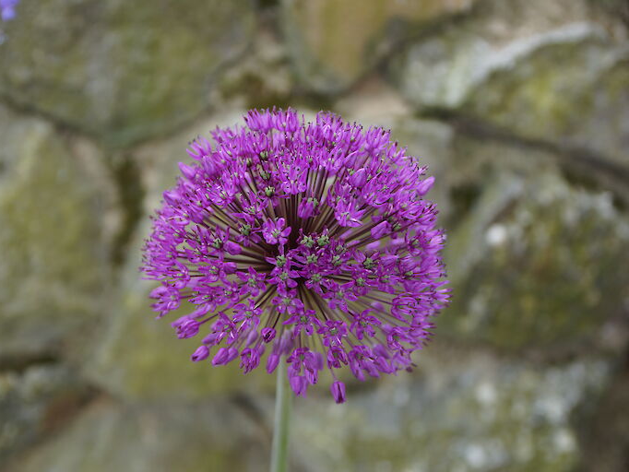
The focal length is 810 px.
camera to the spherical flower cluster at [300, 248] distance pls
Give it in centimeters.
24.9 centimeters

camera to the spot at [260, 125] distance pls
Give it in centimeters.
26.9 centimeters

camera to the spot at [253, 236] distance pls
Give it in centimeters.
25.4 centimeters

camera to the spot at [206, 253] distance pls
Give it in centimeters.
25.3 centimeters

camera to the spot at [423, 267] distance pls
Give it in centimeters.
25.9 centimeters

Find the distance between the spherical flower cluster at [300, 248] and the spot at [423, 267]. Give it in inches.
1.6 inches

